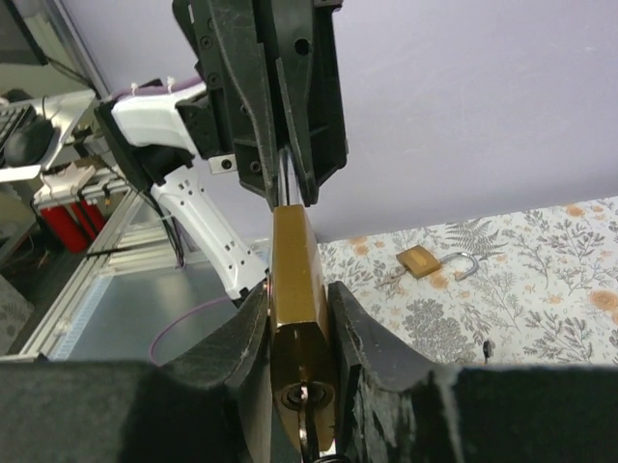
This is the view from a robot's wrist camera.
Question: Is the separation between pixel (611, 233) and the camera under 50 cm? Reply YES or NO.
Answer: NO

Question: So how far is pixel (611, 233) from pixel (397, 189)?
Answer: Roughly 38.2 cm in a straight line.

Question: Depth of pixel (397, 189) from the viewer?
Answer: Estimated at 86.2 cm.

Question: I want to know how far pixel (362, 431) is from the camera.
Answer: Estimated at 7.5 cm.

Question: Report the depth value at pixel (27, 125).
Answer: Looks like 65.9 cm.

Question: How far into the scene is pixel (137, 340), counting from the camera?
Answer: The camera is 77.6 cm from pixel (137, 340).

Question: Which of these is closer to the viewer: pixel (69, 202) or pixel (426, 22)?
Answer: Pixel (426, 22) is closest.

